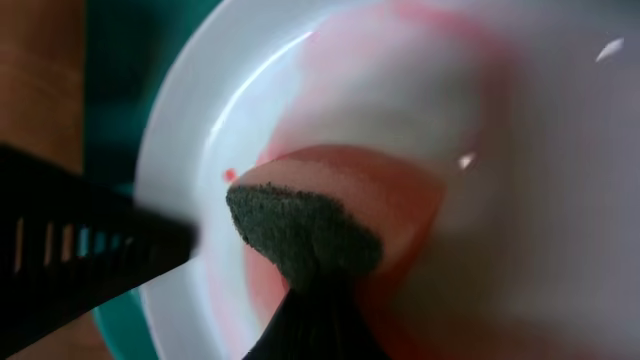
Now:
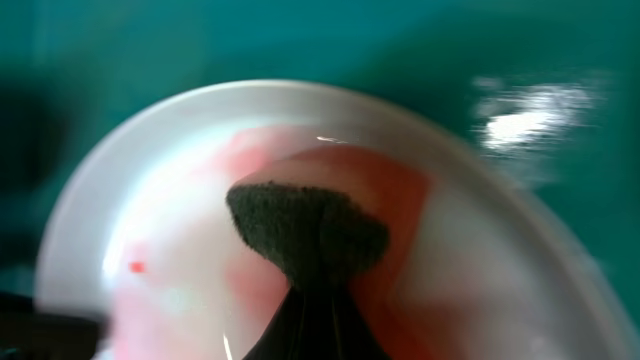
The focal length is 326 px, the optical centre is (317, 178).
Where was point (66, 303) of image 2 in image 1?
[181, 211]
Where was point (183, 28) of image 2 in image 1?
out of view
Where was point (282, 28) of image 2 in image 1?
out of view
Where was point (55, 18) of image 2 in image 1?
out of view
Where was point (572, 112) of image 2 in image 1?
out of view
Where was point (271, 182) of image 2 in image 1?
moved
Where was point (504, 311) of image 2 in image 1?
out of view
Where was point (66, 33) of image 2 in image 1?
out of view
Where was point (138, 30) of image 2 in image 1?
out of view
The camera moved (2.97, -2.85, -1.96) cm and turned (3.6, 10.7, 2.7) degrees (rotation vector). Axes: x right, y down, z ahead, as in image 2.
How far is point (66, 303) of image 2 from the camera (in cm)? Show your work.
Match in image 1: (181, 211)
Lens distortion: small
Without the rotation = (181, 211) rotated by (-3.6, -10.7, -2.7) degrees = (103, 245)
Disparity in y = 245 − 303 = -58 px
Pixels from centre = 245 − 178 = 67 px
Depth = (focal length × move down − pixels from centre × move ahead) ÷ disparity = (326 × (-2.85) − 67 × (-1.96)) ÷ (-58) = (-929.1 − (-131.32)) ÷ (-58) = -797.78 ÷ (-58) = 13.8 cm
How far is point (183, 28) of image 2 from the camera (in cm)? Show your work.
Match in image 1: out of view, so can't triangulate
Depth by eye ≈ 11.8 cm
